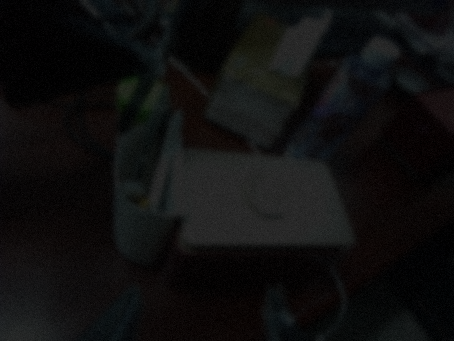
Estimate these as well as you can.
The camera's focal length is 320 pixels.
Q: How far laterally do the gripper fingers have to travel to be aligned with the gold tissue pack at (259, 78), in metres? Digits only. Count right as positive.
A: 0.037
